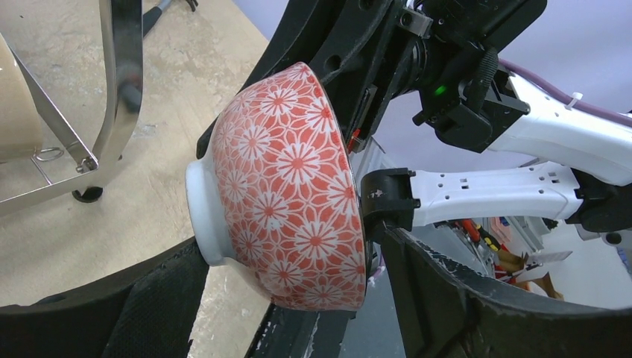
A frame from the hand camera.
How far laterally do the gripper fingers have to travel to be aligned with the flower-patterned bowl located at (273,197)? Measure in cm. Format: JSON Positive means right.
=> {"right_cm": -0.7}
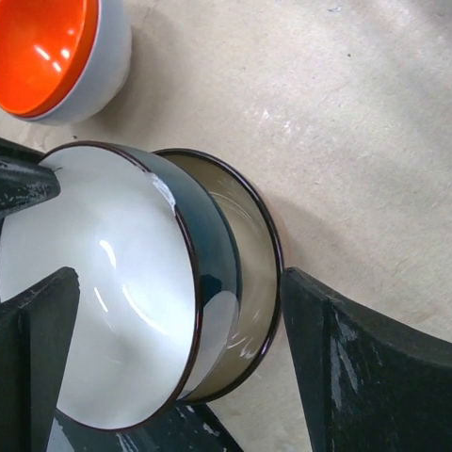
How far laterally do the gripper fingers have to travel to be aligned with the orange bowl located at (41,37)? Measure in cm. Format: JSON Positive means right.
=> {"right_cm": -10.4}
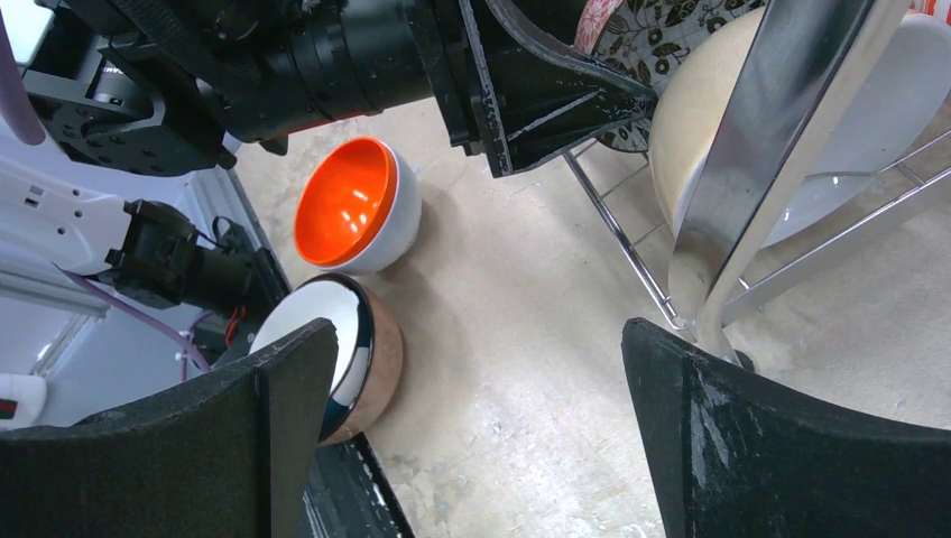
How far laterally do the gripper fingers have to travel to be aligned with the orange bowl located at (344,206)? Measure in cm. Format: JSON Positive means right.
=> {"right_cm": -11.9}
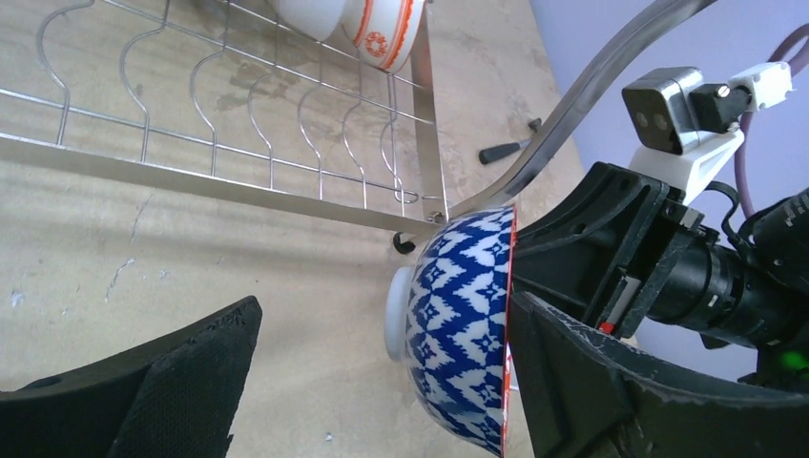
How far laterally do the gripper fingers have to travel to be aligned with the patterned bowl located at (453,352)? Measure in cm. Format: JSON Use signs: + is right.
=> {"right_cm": 2.3}
